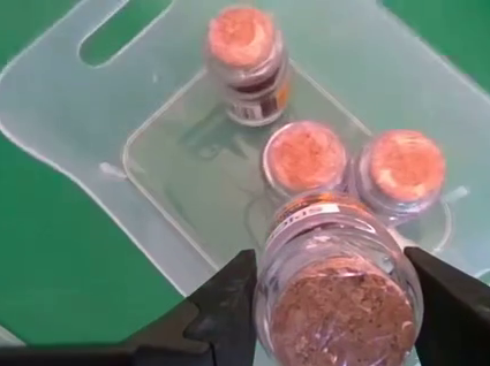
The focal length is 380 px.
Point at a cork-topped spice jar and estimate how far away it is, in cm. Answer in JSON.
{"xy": [337, 300], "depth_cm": 7.9}
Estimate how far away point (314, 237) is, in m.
0.09
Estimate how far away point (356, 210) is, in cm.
10.5
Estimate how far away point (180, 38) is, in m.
0.24
